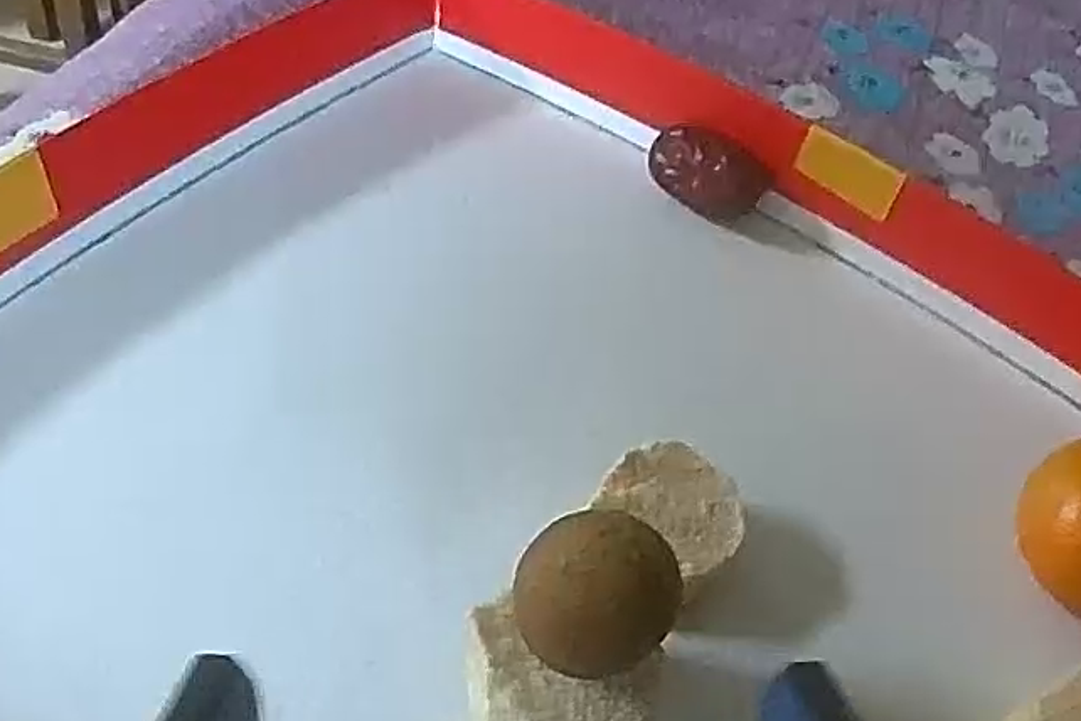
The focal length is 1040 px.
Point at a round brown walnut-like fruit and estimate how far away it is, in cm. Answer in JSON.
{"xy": [598, 585], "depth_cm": 12.9}
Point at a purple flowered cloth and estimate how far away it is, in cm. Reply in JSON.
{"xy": [953, 7], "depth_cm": 33.0}
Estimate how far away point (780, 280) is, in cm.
22.8
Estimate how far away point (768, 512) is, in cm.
18.6
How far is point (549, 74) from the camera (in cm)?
26.1
